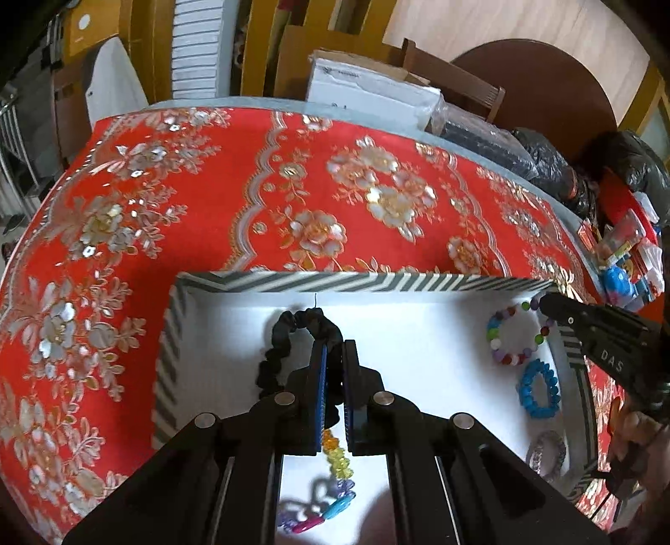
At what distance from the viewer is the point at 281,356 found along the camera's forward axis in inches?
5.39

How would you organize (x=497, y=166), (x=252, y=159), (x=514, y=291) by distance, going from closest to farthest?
(x=514, y=291) < (x=252, y=159) < (x=497, y=166)

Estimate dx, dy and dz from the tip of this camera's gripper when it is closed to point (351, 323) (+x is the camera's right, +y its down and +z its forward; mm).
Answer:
(11, -8, 30)

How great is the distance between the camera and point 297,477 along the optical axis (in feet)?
0.35

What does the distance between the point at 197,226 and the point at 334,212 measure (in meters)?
0.12

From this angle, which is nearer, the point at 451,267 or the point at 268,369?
the point at 268,369

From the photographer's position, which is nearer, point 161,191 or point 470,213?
point 161,191

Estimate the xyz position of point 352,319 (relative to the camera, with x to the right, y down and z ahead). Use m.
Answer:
(0.011, 0.024, 0.162)

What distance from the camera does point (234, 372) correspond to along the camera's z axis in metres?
0.13

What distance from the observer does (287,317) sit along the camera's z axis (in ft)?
0.47

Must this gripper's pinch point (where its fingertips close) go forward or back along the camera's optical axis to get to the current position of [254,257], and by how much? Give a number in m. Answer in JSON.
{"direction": "forward", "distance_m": 0.045}

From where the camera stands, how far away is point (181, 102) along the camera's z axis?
0.29 metres

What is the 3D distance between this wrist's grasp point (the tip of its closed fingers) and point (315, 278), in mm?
39

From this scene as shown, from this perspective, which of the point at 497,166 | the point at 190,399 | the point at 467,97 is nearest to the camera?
the point at 190,399

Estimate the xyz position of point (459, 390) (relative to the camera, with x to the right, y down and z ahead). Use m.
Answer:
(0.086, 0.075, 0.153)

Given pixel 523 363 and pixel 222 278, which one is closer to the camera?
pixel 222 278

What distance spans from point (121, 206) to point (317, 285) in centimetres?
20.1

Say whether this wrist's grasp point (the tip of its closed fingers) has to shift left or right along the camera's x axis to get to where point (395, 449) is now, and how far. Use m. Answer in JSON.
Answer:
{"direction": "right", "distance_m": 0.017}

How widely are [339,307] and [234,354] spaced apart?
0.232 ft

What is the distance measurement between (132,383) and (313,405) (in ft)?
0.39

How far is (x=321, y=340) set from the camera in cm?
12.3

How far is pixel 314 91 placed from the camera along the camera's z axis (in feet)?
1.29

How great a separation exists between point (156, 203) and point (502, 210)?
429mm

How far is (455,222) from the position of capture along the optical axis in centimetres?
25.7

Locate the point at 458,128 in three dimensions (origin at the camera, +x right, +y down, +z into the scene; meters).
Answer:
(0.252, -0.315, 0.417)

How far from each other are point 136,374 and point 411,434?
0.491 feet

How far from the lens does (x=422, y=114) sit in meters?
0.42
